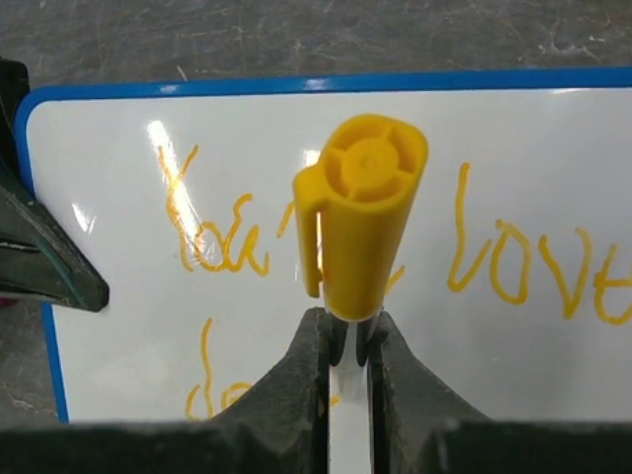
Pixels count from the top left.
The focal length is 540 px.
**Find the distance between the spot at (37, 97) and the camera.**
Approx. 0.239 metres.

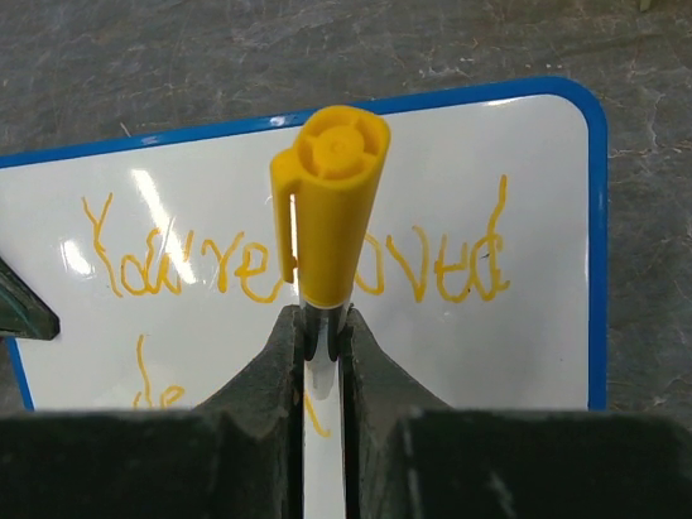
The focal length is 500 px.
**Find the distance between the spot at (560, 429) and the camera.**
Approx. 0.034 metres.

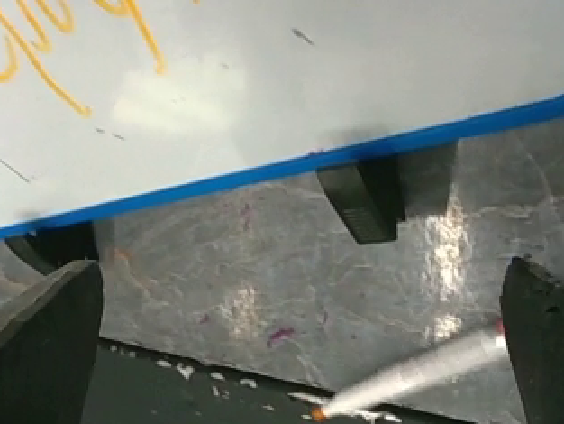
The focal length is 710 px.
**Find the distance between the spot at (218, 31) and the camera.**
Approx. 0.185 metres.

